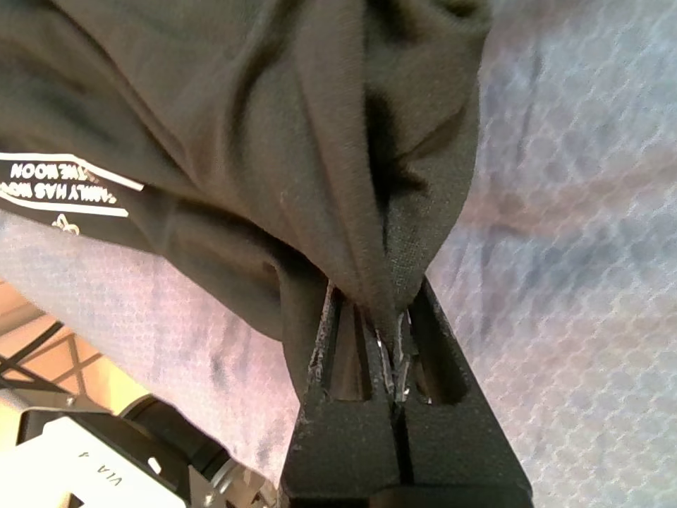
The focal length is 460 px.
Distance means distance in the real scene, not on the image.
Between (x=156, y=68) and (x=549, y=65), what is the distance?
0.393 feet

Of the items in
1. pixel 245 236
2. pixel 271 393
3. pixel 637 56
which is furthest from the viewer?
pixel 271 393

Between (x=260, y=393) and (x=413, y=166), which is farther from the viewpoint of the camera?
(x=260, y=393)

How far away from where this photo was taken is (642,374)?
13.4 cm

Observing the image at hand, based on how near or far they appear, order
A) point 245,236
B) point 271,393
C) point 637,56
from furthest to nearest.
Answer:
point 271,393, point 245,236, point 637,56

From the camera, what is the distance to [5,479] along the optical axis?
1.308 feet

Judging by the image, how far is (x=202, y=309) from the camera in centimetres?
22.7

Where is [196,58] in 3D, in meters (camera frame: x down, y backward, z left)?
(-0.061, -0.141, 0.044)

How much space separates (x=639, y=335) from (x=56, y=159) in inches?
9.02

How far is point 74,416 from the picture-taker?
1.603ft

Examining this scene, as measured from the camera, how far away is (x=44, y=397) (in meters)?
0.500

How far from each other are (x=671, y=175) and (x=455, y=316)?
7.6 cm

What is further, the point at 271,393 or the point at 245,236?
the point at 271,393

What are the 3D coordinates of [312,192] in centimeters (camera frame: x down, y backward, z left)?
(-1.6, -11.9, 0.7)

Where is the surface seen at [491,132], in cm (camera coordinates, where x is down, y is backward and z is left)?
(-3.6, -13.4, -4.5)

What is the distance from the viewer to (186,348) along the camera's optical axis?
0.779 feet

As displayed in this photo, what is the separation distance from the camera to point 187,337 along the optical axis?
0.771ft

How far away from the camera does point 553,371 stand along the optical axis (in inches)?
5.76

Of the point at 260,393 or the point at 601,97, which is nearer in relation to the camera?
the point at 601,97

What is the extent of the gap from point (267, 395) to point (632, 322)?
161mm

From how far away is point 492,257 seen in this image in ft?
0.488

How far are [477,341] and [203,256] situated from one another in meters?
0.106
